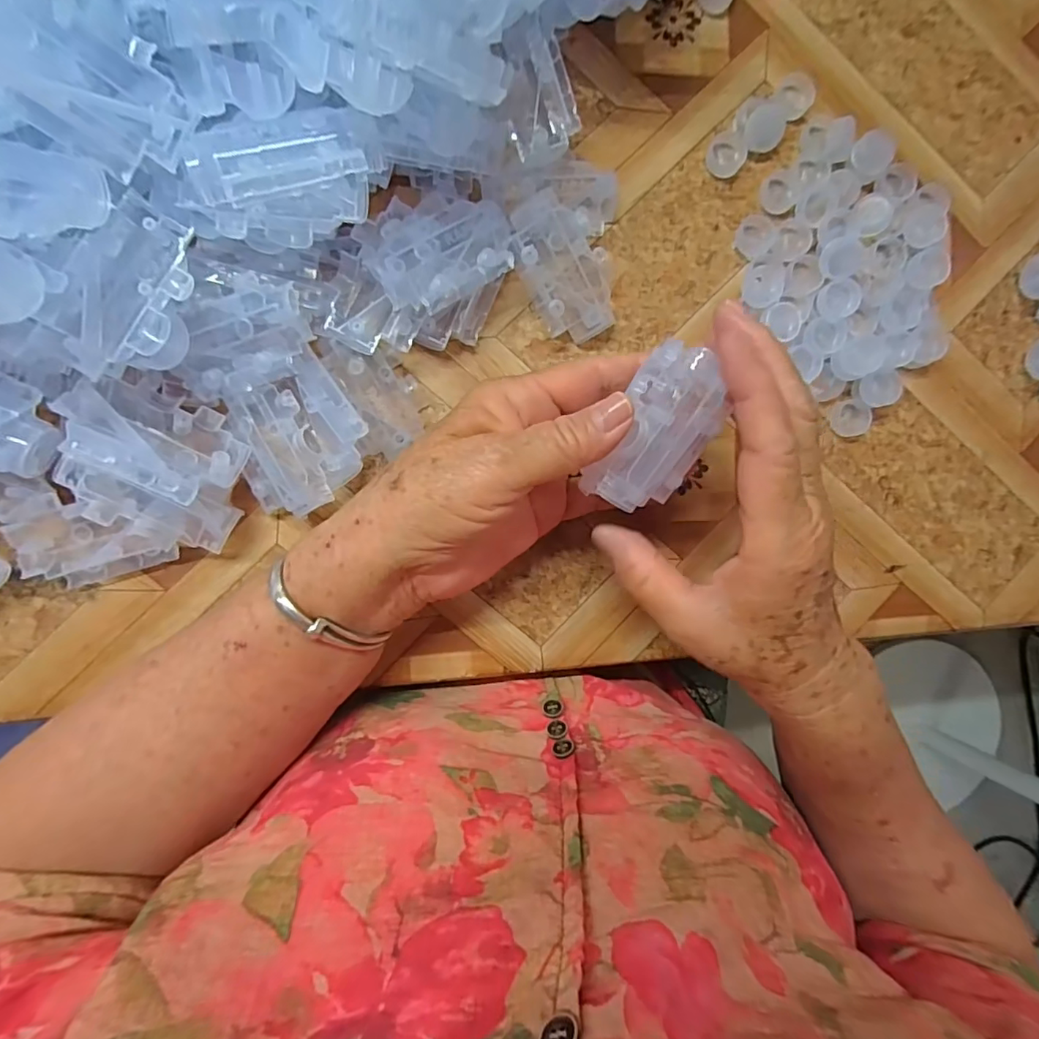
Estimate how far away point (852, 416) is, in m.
0.292
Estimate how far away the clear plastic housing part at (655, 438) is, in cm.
22.0
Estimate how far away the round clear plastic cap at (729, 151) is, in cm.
28.4
